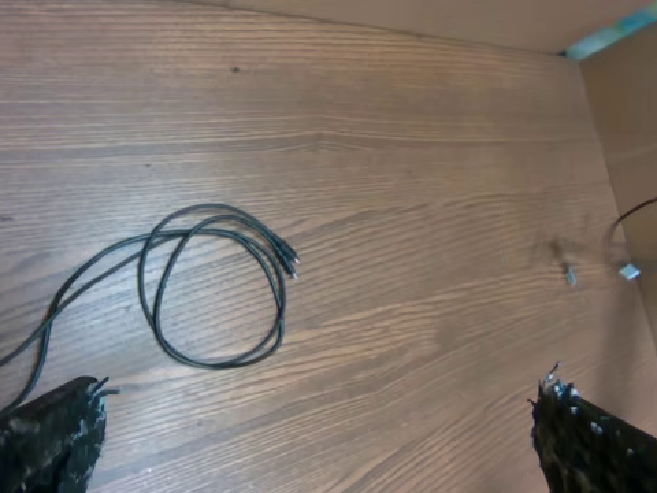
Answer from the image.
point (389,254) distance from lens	22.3 in
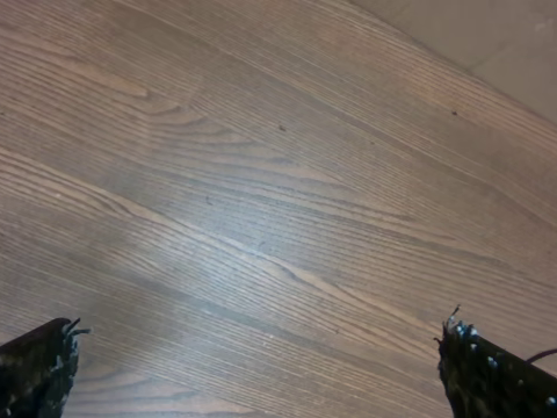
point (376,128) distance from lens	20.3 in
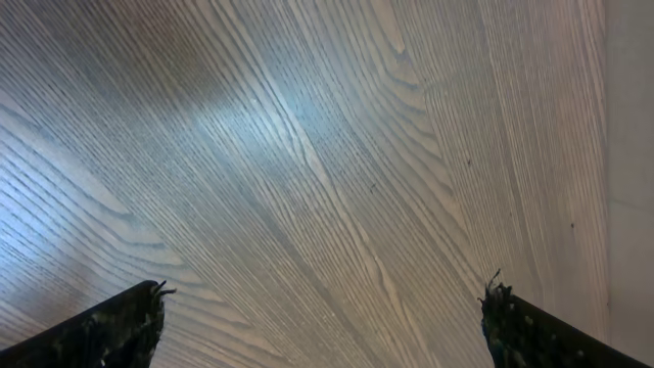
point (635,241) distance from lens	21.5 in
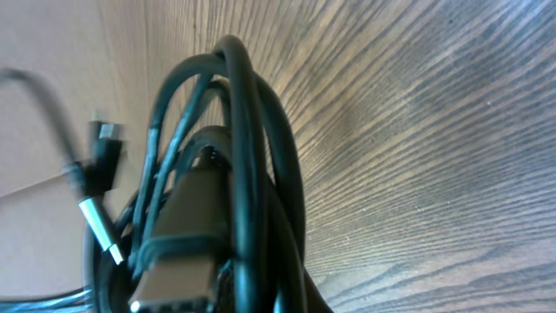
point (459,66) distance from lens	5.0 in
